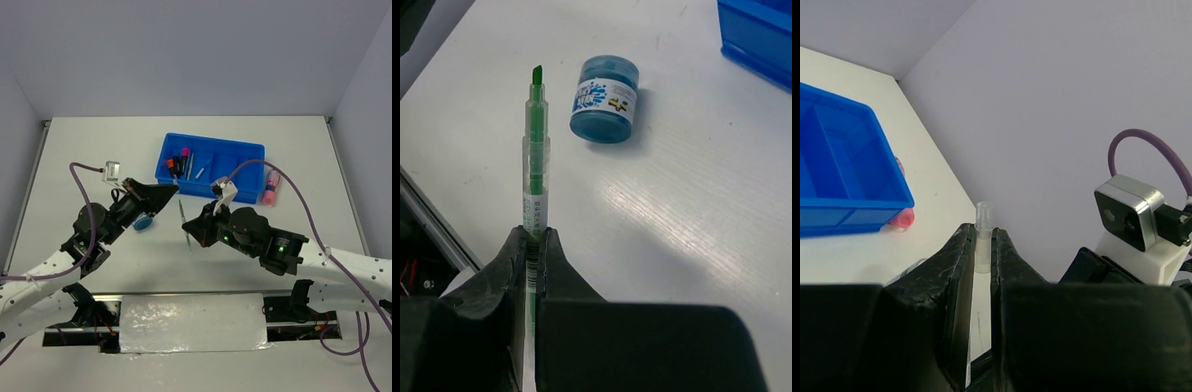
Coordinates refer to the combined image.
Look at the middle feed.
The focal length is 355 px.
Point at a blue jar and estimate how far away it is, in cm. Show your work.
Location: (605, 98)
Endpoints: (598, 143), (612, 55)
Span in pixels = √((612 − 598)² + (143 − 55)²) = 89 px
Physical span ≈ 9.1 cm
Depth = focal length × physical span / span in pixels = 355 × 9.1 / 89 = 36.3 cm
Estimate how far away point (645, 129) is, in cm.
37.8
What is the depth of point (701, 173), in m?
0.335
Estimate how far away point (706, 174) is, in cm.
33.2
